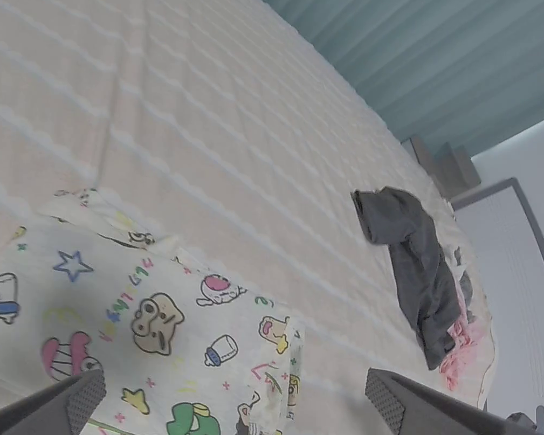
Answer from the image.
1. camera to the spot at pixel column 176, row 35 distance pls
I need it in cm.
It's about 46.5 centimeters away.
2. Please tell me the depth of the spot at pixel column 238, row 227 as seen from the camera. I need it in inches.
Maybe 14.8 inches.
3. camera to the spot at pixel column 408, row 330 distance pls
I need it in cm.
It's roughly 62.1 centimeters from the lens.
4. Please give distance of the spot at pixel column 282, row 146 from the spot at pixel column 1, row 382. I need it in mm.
Roughly 535 millimeters in a straight line.
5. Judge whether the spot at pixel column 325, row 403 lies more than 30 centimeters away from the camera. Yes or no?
Yes.
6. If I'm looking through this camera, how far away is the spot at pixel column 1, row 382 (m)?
0.129 meters or so.
